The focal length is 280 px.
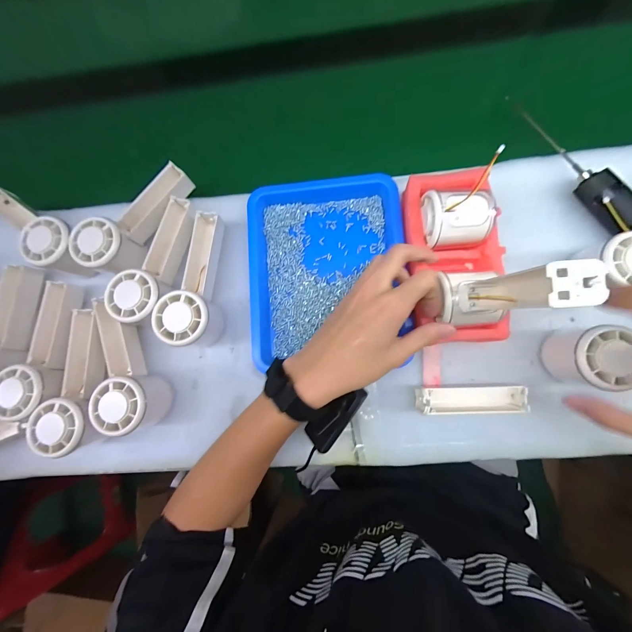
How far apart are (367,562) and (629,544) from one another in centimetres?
71.4

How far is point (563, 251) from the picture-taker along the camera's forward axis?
0.317 meters

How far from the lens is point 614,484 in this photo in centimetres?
61.4

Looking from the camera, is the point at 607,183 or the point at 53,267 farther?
the point at 53,267

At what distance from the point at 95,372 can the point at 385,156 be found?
665mm

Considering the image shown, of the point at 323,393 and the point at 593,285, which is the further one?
the point at 323,393

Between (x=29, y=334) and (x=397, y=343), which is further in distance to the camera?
(x=29, y=334)

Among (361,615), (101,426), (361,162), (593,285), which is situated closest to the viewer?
(593,285)

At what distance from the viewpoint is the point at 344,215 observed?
1.131 ft

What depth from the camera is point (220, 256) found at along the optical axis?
34.0 cm

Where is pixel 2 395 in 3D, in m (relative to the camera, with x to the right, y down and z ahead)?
(-0.321, 0.081, 0.289)

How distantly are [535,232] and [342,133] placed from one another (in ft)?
1.425

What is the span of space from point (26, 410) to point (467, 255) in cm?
47.5

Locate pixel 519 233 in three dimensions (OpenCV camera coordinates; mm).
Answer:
(246, -100, 342)

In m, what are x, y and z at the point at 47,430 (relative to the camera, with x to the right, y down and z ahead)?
(-0.263, 0.112, 0.276)

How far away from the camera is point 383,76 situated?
565 mm

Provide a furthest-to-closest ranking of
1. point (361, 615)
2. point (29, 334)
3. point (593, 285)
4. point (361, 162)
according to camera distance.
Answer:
1. point (361, 162)
2. point (29, 334)
3. point (361, 615)
4. point (593, 285)

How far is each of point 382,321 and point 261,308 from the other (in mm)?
152

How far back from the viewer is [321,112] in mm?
560

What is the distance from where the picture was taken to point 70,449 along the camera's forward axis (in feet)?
0.920

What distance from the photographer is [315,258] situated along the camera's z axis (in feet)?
1.120

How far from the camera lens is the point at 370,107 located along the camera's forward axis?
1.928ft

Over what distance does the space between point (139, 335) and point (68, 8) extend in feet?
2.083
